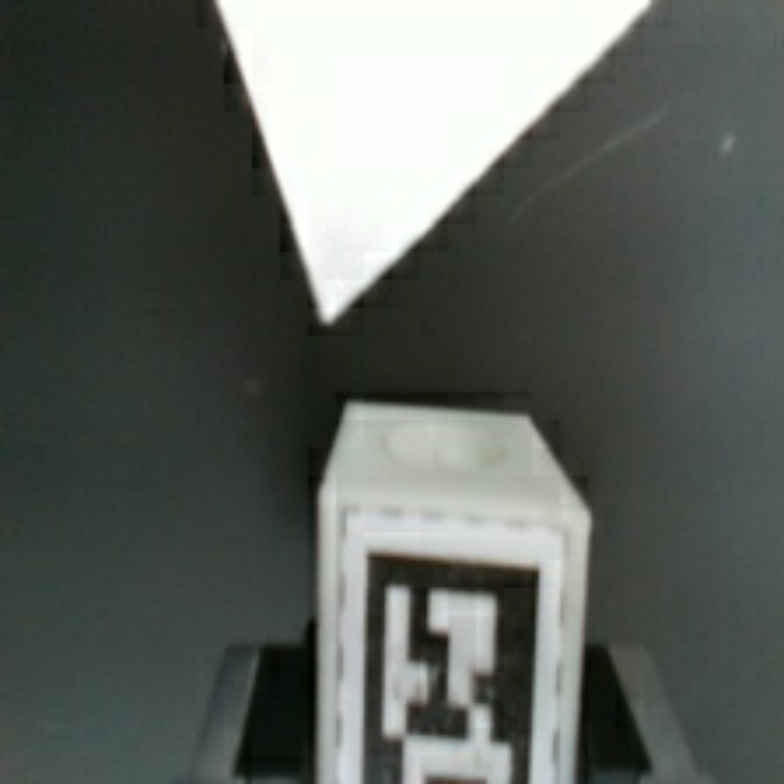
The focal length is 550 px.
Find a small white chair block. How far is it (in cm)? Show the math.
Pixel: (453, 544)
Endpoints: (320, 593), (582, 593)
Size in pixels = 582 - 320 = 262 px
Physical size ≈ 3.0 cm
Depth = focal length * physical size / size in pixels = 550 * 3.0 / 262 = 6.3 cm
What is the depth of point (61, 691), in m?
0.101
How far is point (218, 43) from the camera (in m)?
0.088
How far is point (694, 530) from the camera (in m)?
0.095
